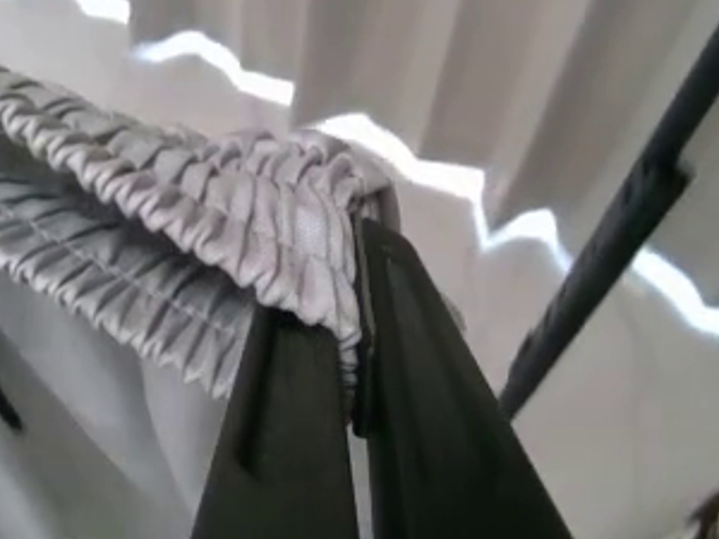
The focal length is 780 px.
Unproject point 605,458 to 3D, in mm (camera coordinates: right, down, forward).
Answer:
(366, 286, 1217)

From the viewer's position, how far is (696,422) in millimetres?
1283

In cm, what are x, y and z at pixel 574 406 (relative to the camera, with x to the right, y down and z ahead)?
(33.2, 21.5, 126.3)

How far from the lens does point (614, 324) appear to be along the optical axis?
1.374m

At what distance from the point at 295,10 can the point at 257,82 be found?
0.209 metres

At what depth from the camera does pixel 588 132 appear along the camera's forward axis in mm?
1259

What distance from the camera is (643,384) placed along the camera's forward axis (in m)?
1.311

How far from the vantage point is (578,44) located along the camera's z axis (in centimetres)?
114.4

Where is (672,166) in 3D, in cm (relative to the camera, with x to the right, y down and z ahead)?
(19.1, -6.4, 50.0)

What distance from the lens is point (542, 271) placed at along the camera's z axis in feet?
4.656

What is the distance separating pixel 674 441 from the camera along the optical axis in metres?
1.255

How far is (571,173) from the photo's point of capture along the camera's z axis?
133.0 cm

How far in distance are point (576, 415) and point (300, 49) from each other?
785 millimetres

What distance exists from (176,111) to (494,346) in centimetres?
76.2

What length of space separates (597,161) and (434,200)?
30.9 centimetres

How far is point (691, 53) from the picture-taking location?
108.8 cm
